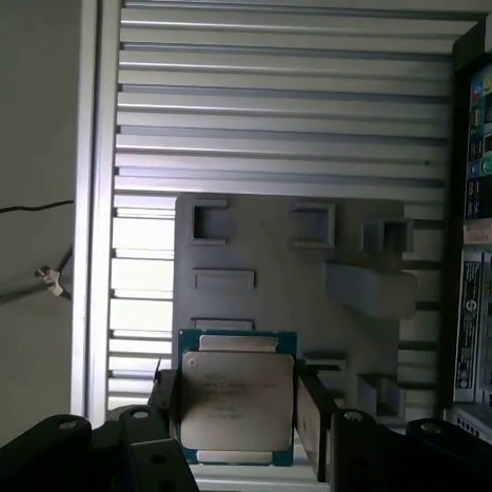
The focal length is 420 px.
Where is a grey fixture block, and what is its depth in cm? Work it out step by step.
Pixel: (382, 294)
Endpoints: (366, 314), (372, 268)
Size in the image = √((372 − 366)² + (314 − 268)²) = 46 px
Real size ≈ 3.0 cm
Depth = focal length × real size / size in the image = 420 × 3.0 / 46 = 27.4 cm
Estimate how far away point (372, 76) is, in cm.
39.3
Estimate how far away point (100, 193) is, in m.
0.401
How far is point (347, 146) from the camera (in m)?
0.397
